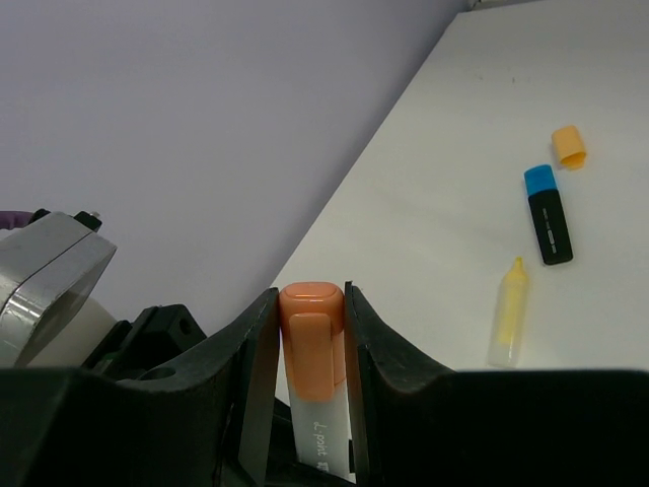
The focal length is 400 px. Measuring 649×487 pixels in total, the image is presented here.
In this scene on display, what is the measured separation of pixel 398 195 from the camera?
53.1cm

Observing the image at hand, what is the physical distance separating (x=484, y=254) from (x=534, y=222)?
0.057 meters

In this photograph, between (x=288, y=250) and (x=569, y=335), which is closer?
(x=569, y=335)

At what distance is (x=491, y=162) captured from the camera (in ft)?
1.500

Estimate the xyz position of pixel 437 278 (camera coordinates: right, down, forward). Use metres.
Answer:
(0.119, 0.034, 0.430)

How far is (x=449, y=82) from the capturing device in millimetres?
571

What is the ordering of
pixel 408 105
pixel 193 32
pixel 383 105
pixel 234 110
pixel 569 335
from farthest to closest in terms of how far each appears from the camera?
pixel 383 105 → pixel 408 105 → pixel 234 110 → pixel 193 32 → pixel 569 335

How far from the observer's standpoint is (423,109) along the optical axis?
0.581m

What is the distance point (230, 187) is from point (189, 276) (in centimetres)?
14.2

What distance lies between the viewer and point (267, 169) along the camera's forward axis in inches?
22.92

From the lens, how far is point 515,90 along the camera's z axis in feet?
1.592

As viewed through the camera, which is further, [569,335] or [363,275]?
[363,275]

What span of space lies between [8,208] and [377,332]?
1.617 feet

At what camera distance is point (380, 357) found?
8.4 centimetres

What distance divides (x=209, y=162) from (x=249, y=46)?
0.518 feet

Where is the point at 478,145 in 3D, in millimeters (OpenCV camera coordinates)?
(183, -121, 481)

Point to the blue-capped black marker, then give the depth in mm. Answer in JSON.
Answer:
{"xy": [547, 218], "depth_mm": 368}

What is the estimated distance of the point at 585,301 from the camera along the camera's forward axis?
1.073 ft
